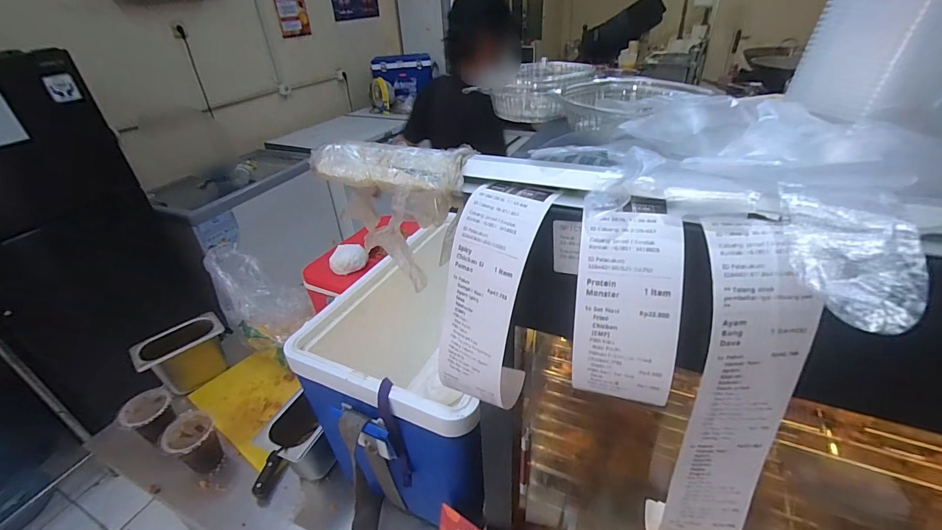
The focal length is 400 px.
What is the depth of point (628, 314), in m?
0.228
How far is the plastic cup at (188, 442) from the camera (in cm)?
81.1
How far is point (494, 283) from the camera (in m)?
0.275
